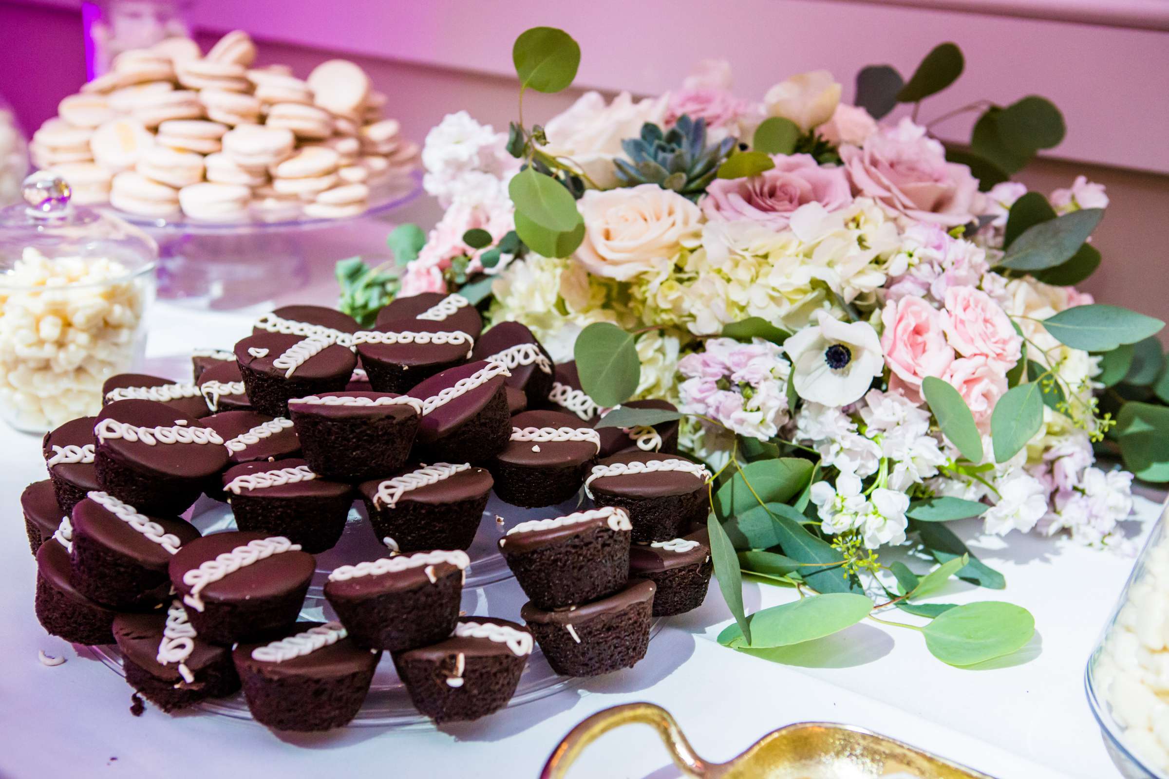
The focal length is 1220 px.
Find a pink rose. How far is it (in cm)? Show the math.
Pixel: (778, 192)
Edges: (702, 204), (848, 180)
Apparent size = sqrt((848 - 702)**2 + (204 - 180)**2) = 148 px
Real size ~ 6.8 cm
Distance = focal length * real size / apparent size = 1220 * 6.8 / 148 = 56.1 cm
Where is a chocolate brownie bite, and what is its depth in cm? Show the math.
Pixel: (241, 584)
Edges: (174, 587), (311, 580)
Apparent size = sqrt((311 - 174)**2 + (587 - 580)**2) = 137 px
Real size ~ 4.5 cm
Distance = focal length * real size / apparent size = 1220 * 4.5 / 137 = 40.1 cm
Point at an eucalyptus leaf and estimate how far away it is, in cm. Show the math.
Pixel: (800, 620)
Edges: (719, 641), (872, 602)
Apparent size = sqrt((872 - 719)**2 + (641 - 602)**2) = 158 px
Real size ~ 6.0 cm
Distance = focal length * real size / apparent size = 1220 * 6.0 / 158 = 46.3 cm
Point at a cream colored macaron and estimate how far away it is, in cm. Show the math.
Pixel: (215, 201)
Edges: (179, 201), (250, 200)
Apparent size = sqrt((250 - 179)**2 + (201 - 200)**2) = 71 px
Real size ~ 4.0 cm
Distance = focal length * real size / apparent size = 1220 * 4.0 / 71 = 68.7 cm
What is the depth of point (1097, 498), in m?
0.559
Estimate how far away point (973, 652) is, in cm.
46.6
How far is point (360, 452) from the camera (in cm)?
43.6
